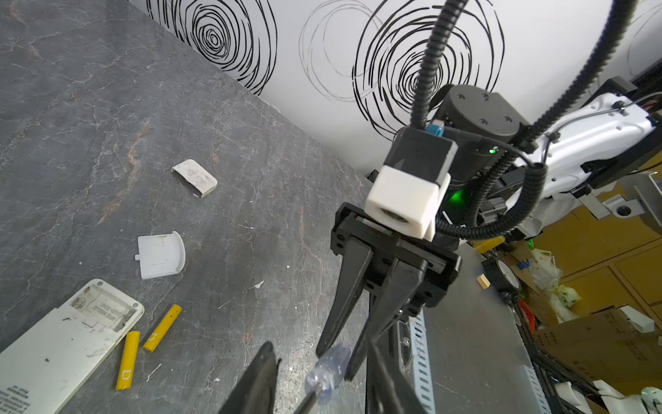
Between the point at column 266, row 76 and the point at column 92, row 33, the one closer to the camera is the point at column 92, row 33.
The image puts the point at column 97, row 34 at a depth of forty-two centimetres.
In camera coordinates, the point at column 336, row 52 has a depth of fifty-eight centimetres.
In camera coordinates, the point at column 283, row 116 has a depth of sixty-two centimetres.
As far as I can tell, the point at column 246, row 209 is thirty-nine centimetres from the camera.
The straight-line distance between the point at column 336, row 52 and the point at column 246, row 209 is forty-one centimetres.
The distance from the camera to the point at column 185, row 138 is forty centimetres.
